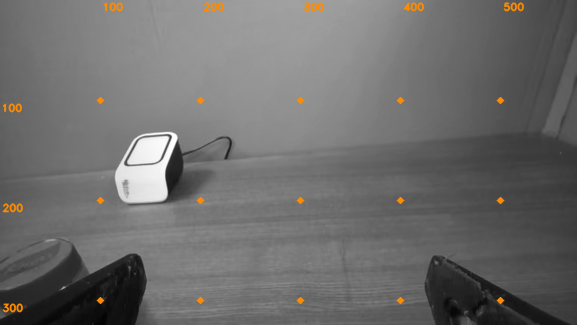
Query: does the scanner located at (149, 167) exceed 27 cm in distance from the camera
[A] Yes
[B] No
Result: A
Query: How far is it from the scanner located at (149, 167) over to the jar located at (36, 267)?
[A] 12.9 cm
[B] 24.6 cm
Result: B
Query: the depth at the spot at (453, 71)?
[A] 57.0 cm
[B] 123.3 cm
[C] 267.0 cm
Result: A
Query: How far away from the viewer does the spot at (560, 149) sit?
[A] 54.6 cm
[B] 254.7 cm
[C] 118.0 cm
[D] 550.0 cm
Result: A
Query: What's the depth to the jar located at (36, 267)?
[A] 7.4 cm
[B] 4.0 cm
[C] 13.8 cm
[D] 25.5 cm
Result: D
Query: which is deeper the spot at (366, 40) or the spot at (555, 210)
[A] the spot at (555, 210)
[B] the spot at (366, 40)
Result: B
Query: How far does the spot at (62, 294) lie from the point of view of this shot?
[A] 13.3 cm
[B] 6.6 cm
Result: B
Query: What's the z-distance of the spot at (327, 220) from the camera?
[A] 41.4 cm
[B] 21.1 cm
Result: A
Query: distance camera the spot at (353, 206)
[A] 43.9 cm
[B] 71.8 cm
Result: A
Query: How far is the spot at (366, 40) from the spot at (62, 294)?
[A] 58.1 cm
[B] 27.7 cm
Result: A
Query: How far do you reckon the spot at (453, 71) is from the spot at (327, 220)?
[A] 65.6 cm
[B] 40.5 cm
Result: B
